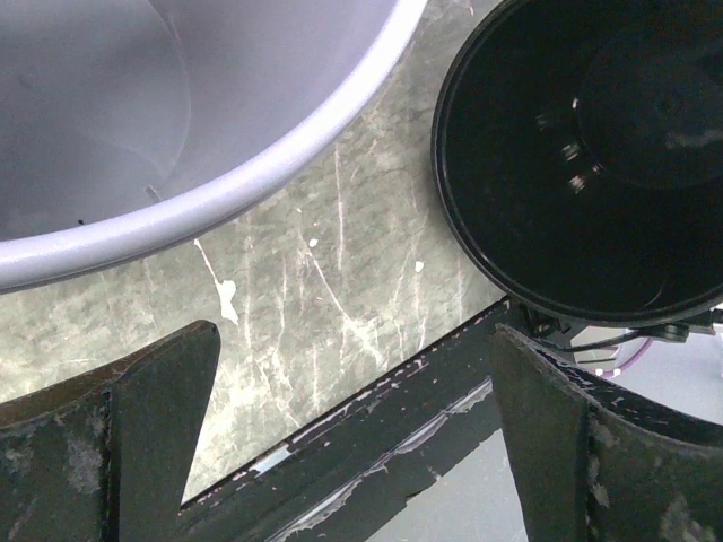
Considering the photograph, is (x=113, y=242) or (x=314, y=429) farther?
(x=314, y=429)

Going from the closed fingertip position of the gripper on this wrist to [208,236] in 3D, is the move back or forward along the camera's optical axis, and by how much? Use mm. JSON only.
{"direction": "forward", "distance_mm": 216}

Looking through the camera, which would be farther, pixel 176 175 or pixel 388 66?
pixel 176 175

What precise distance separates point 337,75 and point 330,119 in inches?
0.75

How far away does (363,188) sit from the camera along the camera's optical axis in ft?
1.399

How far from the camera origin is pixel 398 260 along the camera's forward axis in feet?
1.454

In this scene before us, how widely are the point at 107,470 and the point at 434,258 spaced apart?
39.4 cm

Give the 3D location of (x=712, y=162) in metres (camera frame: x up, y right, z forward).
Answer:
(0.076, 0.244, 0.331)

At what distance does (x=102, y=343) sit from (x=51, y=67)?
0.606 feet

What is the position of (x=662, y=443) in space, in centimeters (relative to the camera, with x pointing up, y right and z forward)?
(-2.2, 3.9, 6.1)

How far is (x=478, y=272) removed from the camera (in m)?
0.488

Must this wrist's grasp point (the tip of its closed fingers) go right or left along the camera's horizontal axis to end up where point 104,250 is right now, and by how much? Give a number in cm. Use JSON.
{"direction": "left", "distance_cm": 4.3}

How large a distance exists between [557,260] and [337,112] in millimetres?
337

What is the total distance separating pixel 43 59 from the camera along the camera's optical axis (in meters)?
0.317

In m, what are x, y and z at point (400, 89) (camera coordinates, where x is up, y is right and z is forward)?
(0.165, 0.036, 0.444)

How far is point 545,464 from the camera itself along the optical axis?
0.100 metres

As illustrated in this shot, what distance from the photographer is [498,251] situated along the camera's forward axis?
41.0 centimetres

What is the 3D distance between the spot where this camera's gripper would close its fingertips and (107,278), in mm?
251

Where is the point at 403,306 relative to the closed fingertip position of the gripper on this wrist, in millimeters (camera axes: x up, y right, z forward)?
(-14, 42, 296)

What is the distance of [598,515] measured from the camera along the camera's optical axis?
7.6 cm

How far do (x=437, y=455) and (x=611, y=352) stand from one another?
0.880 feet

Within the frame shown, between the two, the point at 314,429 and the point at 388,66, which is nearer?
the point at 388,66

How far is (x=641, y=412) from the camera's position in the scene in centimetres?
8.0

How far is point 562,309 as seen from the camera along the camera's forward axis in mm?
368

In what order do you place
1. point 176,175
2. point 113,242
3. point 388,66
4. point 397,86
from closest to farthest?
point 113,242, point 388,66, point 176,175, point 397,86

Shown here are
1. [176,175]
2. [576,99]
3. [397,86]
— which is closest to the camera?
[176,175]

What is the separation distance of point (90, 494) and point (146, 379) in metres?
0.025
